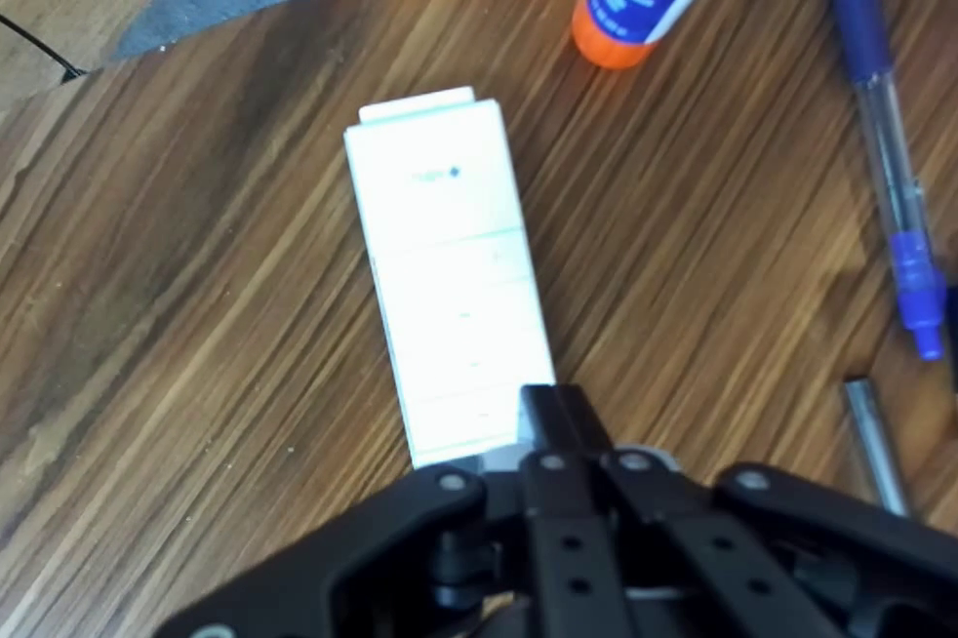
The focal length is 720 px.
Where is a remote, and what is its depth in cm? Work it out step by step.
Pixel: (443, 263)
Edge pixels: (375, 289), (530, 257)
Size in the image = √((530 − 375)² + (289 − 257)²) = 158 px
Real size ≈ 4.4 cm
Depth = focal length × real size ÷ size in the image = 720 × 4.4 ÷ 158 = 20.1 cm
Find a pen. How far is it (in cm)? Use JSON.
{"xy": [888, 166], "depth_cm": 21.3}
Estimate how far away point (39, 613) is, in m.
0.209
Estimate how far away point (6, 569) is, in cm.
20.9
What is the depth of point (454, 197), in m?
0.200
